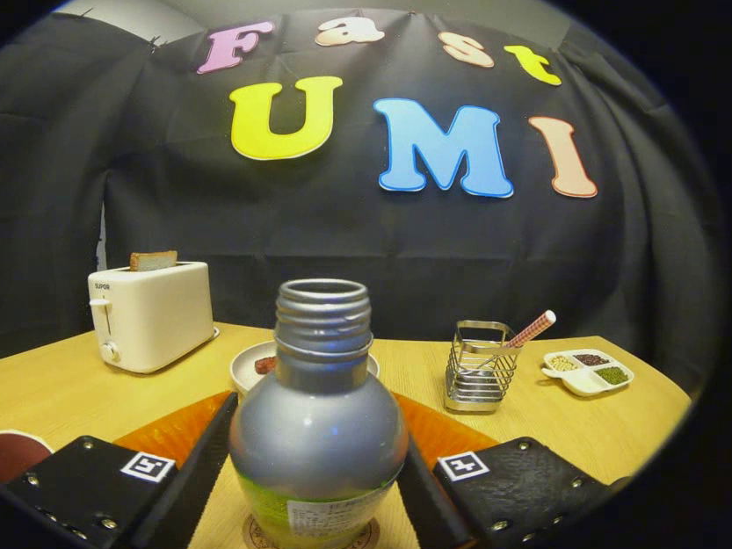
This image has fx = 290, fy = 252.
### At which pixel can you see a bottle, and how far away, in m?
<317, 414>, 0.08 metres

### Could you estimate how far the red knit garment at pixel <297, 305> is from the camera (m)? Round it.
not in frame

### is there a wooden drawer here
nope

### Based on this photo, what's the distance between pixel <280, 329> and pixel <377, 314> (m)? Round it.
0.56 metres

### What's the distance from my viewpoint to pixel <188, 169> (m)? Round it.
0.63 metres

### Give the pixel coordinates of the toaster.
<153, 314>

